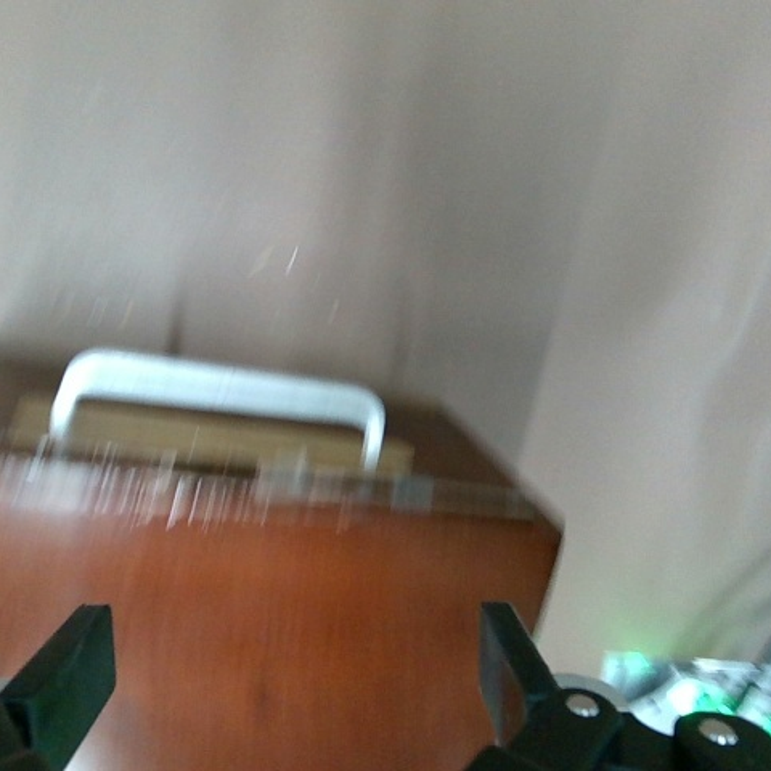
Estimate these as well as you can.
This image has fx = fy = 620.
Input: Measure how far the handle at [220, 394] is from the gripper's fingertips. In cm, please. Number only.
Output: 18.4
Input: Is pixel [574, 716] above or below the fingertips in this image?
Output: below
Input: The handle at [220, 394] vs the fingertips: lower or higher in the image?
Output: higher
